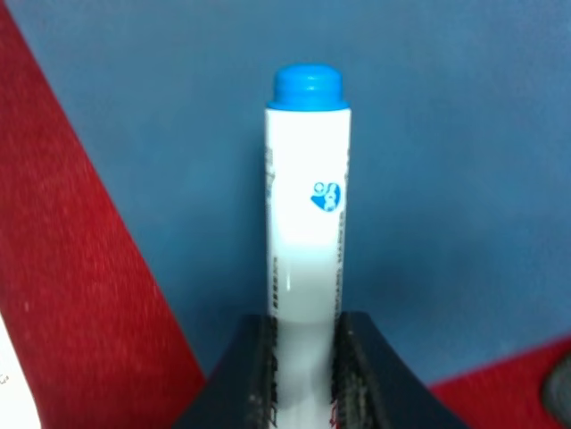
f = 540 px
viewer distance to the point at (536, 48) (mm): 148
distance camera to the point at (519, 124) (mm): 154
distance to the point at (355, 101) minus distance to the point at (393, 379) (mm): 62
